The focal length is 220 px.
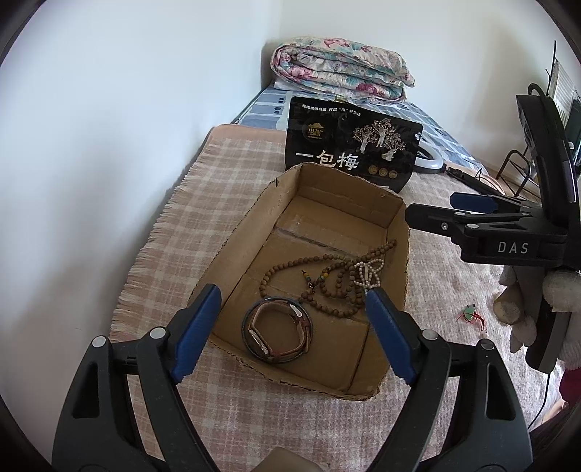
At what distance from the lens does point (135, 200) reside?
0.850 feet

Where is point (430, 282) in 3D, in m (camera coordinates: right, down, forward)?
(0.197, 0.076, 0.266)

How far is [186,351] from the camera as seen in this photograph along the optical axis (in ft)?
0.22

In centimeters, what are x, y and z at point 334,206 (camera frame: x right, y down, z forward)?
(6.6, -3.5, 33.7)

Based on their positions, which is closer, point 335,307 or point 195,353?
point 195,353

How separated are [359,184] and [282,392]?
10.80 inches

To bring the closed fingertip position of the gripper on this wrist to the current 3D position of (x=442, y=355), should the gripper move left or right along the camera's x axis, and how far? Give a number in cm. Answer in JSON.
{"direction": "right", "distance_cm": 5.3}

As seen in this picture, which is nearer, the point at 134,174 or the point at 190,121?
the point at 134,174

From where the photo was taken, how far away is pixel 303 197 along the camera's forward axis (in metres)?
0.35

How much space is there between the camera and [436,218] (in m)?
0.13

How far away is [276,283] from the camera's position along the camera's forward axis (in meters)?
0.25

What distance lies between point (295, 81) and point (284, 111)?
0.35m

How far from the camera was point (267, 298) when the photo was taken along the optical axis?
0.22 meters

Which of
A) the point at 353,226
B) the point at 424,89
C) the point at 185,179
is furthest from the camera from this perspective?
the point at 424,89

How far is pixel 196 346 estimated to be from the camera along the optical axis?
0.247 ft

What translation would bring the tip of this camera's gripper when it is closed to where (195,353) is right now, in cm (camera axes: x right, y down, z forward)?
(-3.8, 1.4, -5.8)

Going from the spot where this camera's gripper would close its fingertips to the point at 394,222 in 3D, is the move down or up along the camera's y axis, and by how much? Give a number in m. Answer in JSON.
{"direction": "up", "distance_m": 0.044}

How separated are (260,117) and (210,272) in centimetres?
62.0

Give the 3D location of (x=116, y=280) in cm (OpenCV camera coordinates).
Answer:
(-22.8, 6.8, 22.1)

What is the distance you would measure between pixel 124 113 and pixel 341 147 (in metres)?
0.34

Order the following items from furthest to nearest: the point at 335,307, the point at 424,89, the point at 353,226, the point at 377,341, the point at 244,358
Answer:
the point at 424,89
the point at 353,226
the point at 335,307
the point at 377,341
the point at 244,358

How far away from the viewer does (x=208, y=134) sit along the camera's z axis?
485 millimetres

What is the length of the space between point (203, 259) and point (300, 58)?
1.02m

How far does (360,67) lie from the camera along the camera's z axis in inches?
33.51

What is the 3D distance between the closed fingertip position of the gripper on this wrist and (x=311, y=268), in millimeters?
137

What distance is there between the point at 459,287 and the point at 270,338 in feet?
0.93
